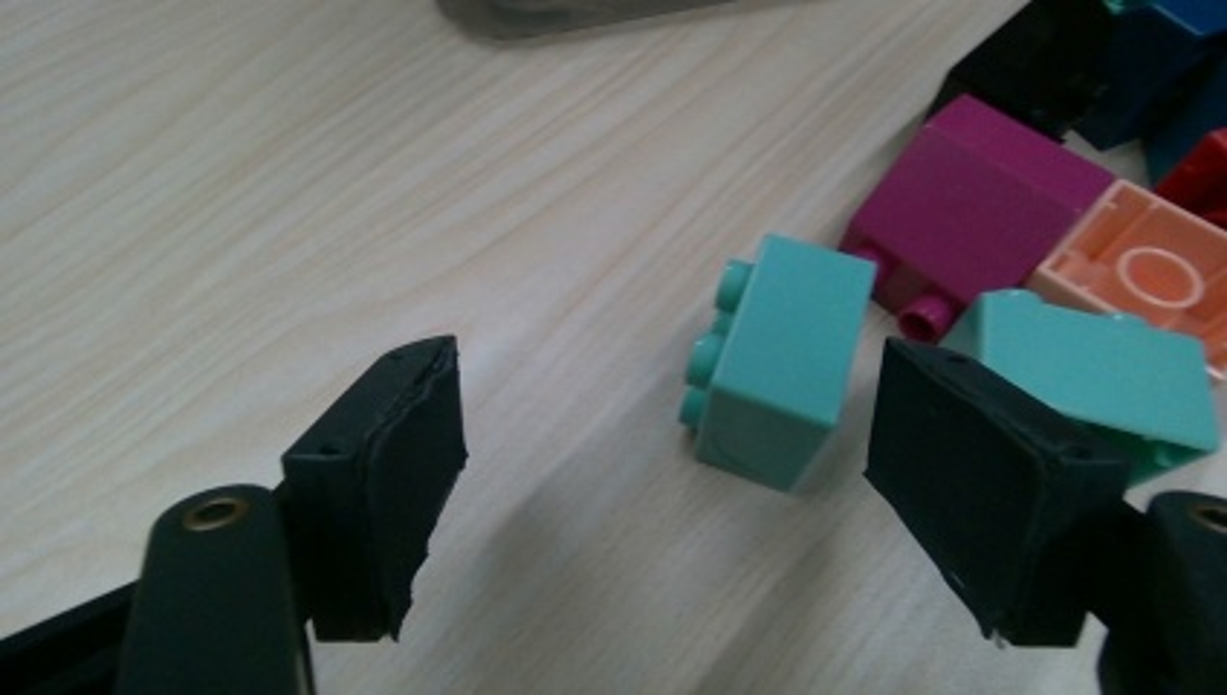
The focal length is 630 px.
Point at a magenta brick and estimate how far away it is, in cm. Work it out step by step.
Pixel: (988, 204)
Edges: (900, 151), (1031, 270)
Apparent span = √((1031 - 900)² + (270 - 151)²) = 177 px
Real span ≈ 3.3 cm
Distance = focal length · real span / apparent span = 630 · 3.3 / 177 = 11.7 cm
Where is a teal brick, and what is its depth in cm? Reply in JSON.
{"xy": [774, 360], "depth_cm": 9.9}
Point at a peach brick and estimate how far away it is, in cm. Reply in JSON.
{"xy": [1150, 267], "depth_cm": 11.5}
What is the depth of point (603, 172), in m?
0.16
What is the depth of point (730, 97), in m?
0.17
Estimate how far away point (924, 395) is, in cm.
8.0
